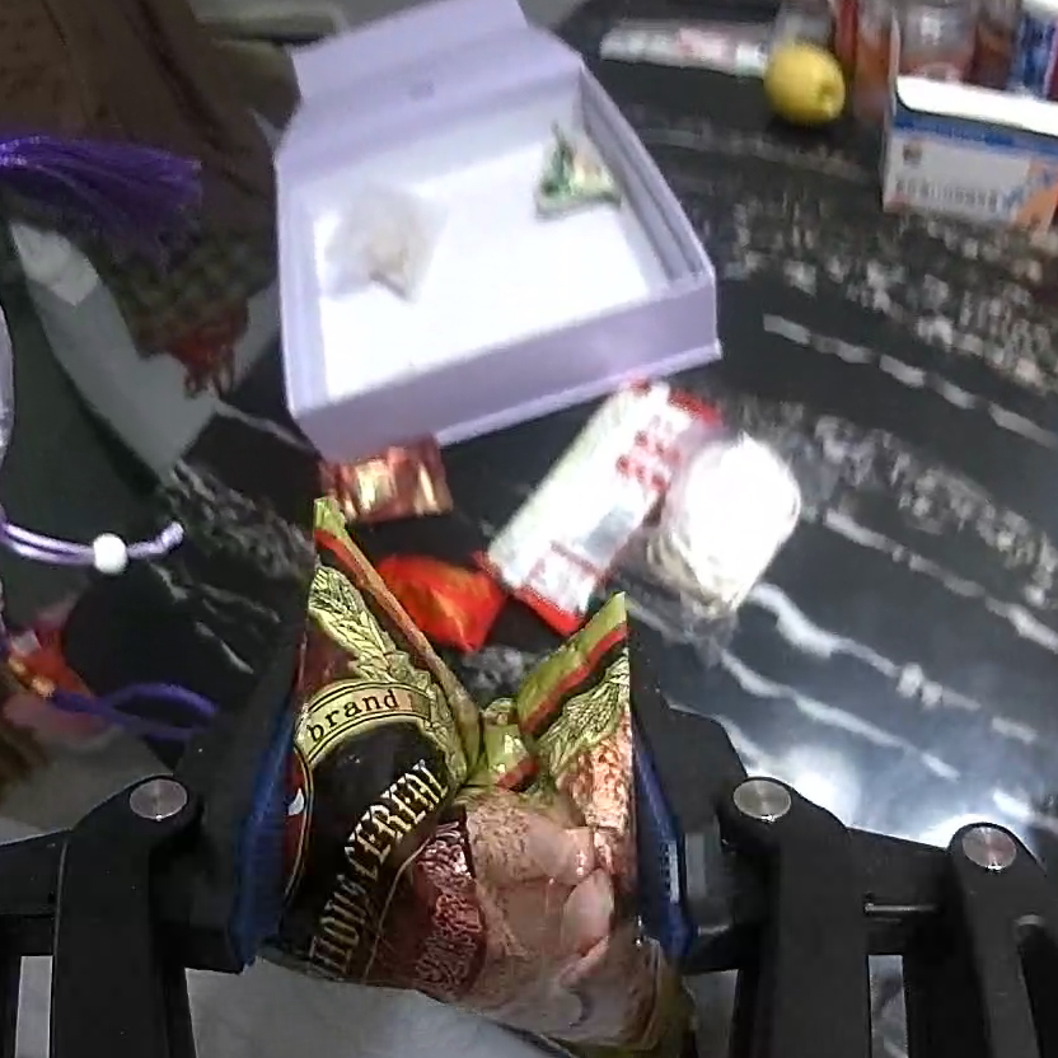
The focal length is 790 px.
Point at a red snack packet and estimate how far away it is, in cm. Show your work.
Position in the image: (402, 482)
Edge pixels: (330, 499), (444, 473)
Size in the image = sqrt((444 - 330)^2 + (499 - 473)^2) = 117 px
Actual size ≈ 6.0 cm
Distance from the camera = focal length * actual size / size in the image = 790 * 6.0 / 117 = 40.5 cm
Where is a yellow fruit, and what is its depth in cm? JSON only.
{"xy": [805, 80], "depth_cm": 43.9}
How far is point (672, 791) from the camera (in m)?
0.080
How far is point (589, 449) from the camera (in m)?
0.377
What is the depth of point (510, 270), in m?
0.462
